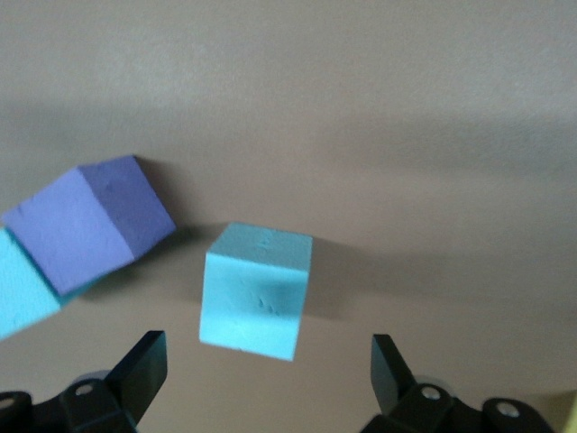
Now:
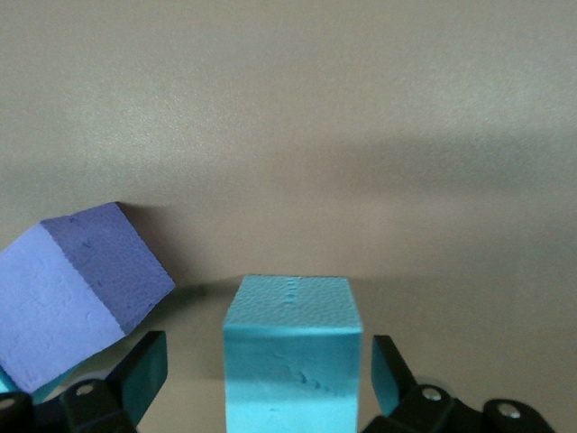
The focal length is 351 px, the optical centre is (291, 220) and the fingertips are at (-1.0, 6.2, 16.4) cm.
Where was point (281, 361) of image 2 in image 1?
[246, 287]
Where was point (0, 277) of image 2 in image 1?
[46, 205]
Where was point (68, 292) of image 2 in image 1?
[95, 223]
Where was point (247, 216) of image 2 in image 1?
[238, 176]
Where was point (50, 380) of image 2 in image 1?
[77, 285]
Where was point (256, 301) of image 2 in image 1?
[235, 242]
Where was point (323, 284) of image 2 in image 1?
[291, 238]
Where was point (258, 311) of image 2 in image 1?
[235, 249]
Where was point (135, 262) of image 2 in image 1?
[145, 204]
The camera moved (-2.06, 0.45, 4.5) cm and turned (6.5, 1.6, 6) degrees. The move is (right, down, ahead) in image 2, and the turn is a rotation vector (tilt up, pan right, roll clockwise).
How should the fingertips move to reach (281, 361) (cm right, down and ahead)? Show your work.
Same point in image 1: (246, 287)
Lens distortion: small
Corrected for the turn = (246, 287) rotated by (-6.5, -1.6, -6) degrees = (244, 335)
Shift in x = 244 - 281 = -37 px
Pixels from centre = 244 - 291 = -47 px
Depth = (focal length * move right - pixels from centre * move ahead) / shift = (351 * (-2.06) - (-47) * 4.5) / (-37) = (-723.06 - (-211.5)) / (-37) = -511.56 / (-37) = 13.8 cm
Right of the camera = (x - centre x) * depth / focal length = (281 - 291) * 13.8 / 351 = -0.4 cm
Down from the camera = (y - centre y) * depth / focal length = (361 - 220) * 13.8 / 351 = 5.5 cm
From the fingertips = (right, down, depth) - fingertips = (-0.4, 5.5, 13.8) - (-1.0, 6.2, 16.4) = (0.6, -0.7, -2.6) cm
If I closed now, would that point be between the fingertips? maybe
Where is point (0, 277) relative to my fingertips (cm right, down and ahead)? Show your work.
Same point in image 1: (46, 205)
Lens distortion: small
Corrected for the turn = (46, 205) rotated by (-6.5, -1.6, -6) degrees = (32, 272)
Shift in x = 32 - 0 = 32 px
Pixels from centre = 32 - 291 = -259 px
Depth = (focal length * move right - pixels from centre * move ahead) / shift = (351 * (-2.06) - (-259) * 4.5) / 32 = (-723.06 - (-1165.5)) / 32 = 442.44 / 32 = 13.8 cm
Right of the camera ≈ -11.6 cm
Down from the camera ≈ 2.3 cm
From the fingertips = (right, down, depth) - fingertips = (-11.6, 2.3, 13.8) - (-1.0, 6.2, 16.4) = (-10.6, -3.9, -2.6) cm
If I closed now, would that point be between the fingertips? no
